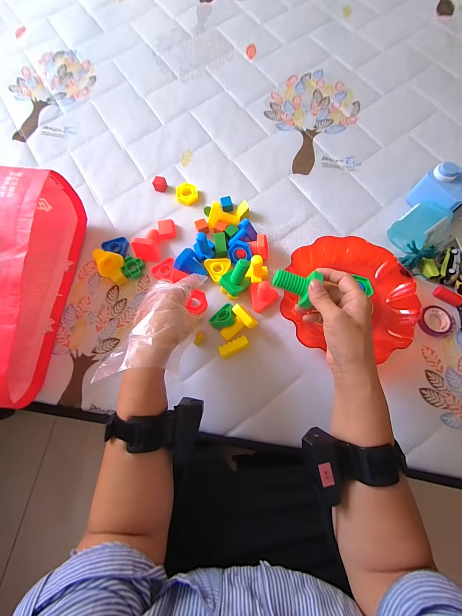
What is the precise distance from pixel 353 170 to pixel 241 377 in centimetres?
46.5

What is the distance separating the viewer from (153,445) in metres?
0.282

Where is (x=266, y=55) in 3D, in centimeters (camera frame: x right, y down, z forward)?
(8.5, -60.1, 61.6)

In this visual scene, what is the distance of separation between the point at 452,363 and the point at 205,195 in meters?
0.511

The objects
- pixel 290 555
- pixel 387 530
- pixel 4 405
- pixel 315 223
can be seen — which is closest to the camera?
pixel 387 530

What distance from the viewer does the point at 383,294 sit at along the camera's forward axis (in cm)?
43.3

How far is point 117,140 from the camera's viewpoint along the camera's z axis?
0.559m

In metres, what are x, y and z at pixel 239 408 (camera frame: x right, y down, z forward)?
(0.012, 0.154, 0.397)

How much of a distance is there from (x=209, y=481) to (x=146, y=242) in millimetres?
376

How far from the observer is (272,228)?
1.593 feet

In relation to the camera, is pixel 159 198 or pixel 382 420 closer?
pixel 382 420

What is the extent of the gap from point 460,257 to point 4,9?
3.983 ft

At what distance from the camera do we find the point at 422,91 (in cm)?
56.5

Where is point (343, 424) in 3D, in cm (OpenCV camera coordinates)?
(12.2, 12.6, 28.1)

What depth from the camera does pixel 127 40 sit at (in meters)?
0.641

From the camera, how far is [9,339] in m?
0.338

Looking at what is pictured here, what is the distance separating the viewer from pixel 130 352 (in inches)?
11.05

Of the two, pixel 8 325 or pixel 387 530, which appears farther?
pixel 8 325

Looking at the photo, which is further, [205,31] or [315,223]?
[205,31]

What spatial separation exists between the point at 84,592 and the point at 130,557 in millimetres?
39

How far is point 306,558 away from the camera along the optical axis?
0.290 meters

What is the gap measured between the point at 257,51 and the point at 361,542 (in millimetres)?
924

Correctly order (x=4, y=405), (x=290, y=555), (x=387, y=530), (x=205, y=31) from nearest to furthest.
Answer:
(x=387, y=530)
(x=290, y=555)
(x=4, y=405)
(x=205, y=31)
